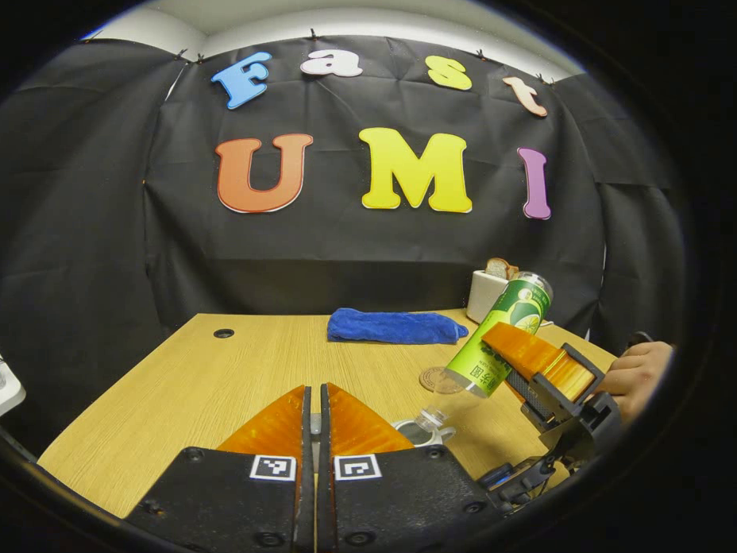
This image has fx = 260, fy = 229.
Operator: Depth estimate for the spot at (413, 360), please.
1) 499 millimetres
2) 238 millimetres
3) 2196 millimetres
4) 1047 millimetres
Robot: 1
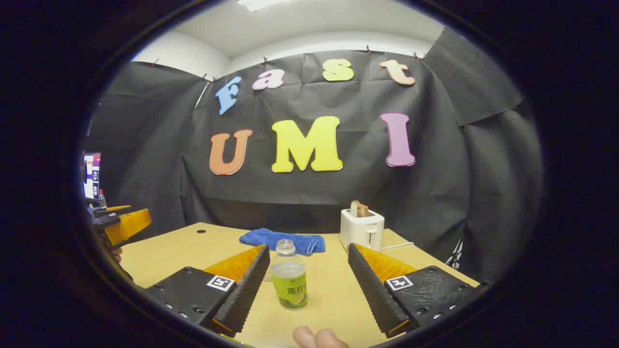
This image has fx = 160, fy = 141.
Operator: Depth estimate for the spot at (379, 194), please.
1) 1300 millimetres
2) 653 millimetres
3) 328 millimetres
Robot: 2
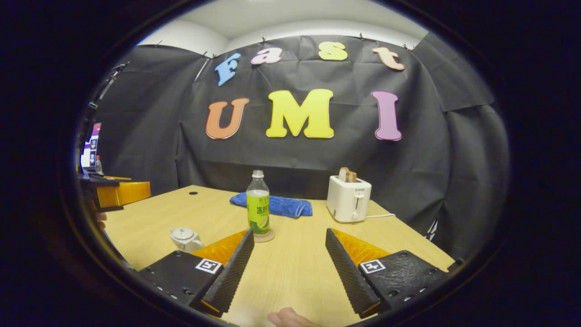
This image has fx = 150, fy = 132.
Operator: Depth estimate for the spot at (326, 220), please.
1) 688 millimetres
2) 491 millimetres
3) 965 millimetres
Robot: 2
